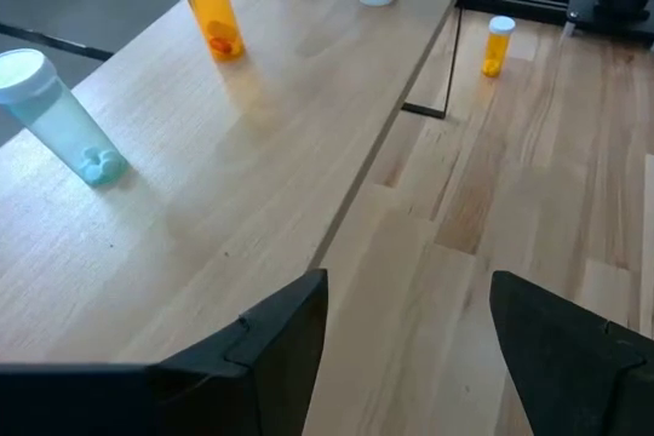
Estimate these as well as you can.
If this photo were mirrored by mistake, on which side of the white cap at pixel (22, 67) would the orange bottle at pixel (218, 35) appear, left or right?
left
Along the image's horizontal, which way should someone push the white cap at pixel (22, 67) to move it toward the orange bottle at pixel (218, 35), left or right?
right
